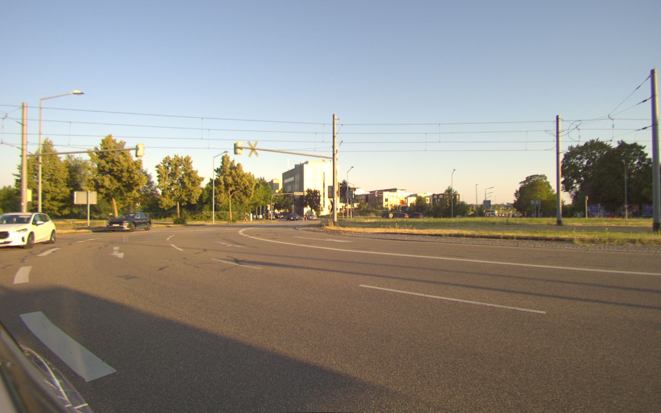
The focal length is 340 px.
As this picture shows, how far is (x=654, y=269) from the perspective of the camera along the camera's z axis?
7.99 metres

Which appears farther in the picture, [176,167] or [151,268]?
[176,167]

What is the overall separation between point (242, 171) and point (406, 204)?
127ft

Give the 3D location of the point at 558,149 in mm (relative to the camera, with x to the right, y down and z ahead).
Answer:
(18596, -4356, 27337)

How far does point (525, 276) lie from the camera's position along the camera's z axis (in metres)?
7.50

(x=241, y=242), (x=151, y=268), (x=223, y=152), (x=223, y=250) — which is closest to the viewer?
(x=151, y=268)

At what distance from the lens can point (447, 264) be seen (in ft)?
29.5

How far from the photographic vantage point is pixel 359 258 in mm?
10439

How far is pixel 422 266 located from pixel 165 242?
1357 cm

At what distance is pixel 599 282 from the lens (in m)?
6.80

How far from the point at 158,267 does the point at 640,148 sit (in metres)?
94.3

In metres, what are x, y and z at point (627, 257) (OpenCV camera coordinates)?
(8.67, 1.46, 9.87)

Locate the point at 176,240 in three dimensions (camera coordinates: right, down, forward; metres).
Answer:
(-8.07, 1.86, 18.57)

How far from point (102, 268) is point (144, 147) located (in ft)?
56.5

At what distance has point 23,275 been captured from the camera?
8603 mm

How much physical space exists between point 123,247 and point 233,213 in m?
48.4

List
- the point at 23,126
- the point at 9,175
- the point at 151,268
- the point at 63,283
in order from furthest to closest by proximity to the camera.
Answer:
1. the point at 9,175
2. the point at 23,126
3. the point at 151,268
4. the point at 63,283

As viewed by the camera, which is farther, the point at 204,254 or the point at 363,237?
the point at 363,237

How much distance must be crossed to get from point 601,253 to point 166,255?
14.3 meters

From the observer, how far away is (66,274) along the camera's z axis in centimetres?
853

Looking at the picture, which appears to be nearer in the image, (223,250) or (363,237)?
(223,250)

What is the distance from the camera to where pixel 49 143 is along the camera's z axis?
37.8 meters

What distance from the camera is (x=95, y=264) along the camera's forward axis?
408 inches
